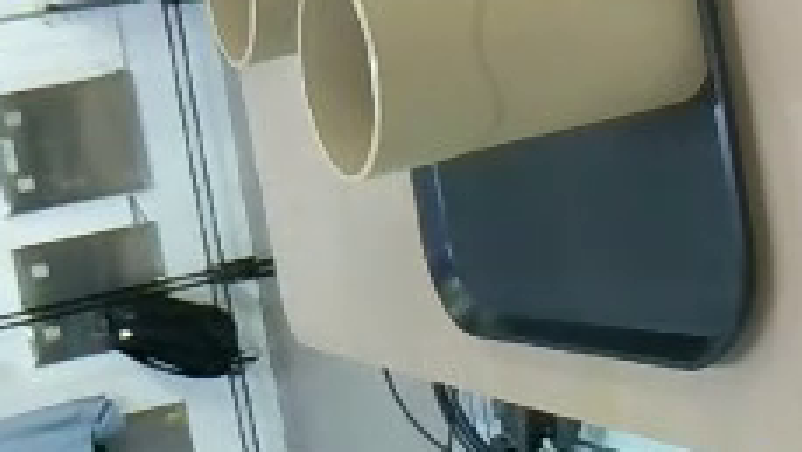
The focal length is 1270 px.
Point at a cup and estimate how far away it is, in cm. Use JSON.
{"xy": [439, 61], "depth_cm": 45.8}
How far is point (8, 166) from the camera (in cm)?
416.6
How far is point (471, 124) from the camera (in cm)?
48.0
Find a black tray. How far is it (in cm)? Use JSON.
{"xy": [597, 243], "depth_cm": 64.7}
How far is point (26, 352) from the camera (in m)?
4.239
